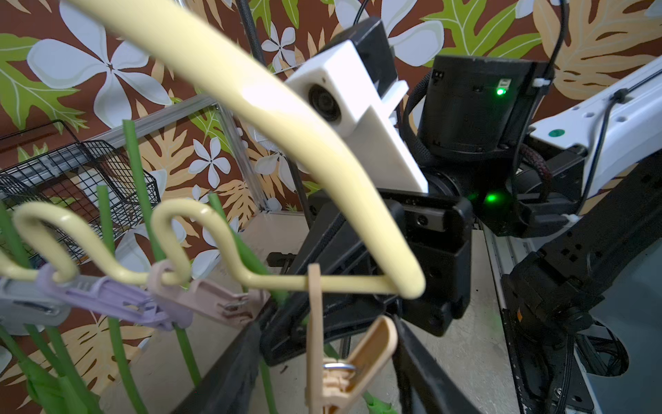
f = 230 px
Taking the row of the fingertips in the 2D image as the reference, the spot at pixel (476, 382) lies below it.
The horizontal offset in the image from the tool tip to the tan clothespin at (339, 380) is 4 millimeters to the right.
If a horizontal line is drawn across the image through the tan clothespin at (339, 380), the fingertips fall above it.
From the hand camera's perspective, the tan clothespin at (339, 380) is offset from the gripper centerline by 1 millimeter down.
